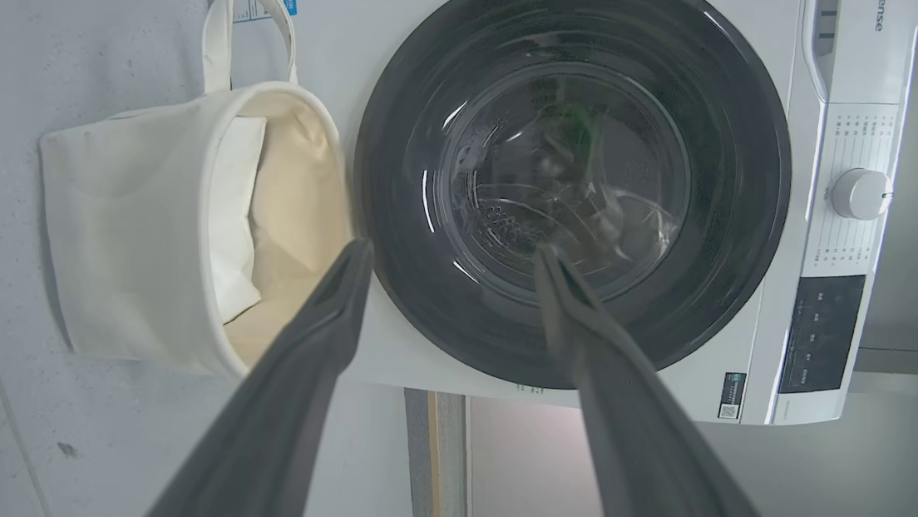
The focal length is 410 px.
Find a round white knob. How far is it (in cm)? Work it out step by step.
Pixel: (858, 191)
Endpoints: (832, 189), (884, 198)
Size in the image = √((884 − 832)² + (198 − 189)²) = 53 px
True size ≈ 5.5 cm
Distance from the camera = focal length × true size / size in the image = 410 × 5.5 / 53 = 42.5 cm
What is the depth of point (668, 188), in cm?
46.2
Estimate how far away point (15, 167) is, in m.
0.34
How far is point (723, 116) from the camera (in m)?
0.42
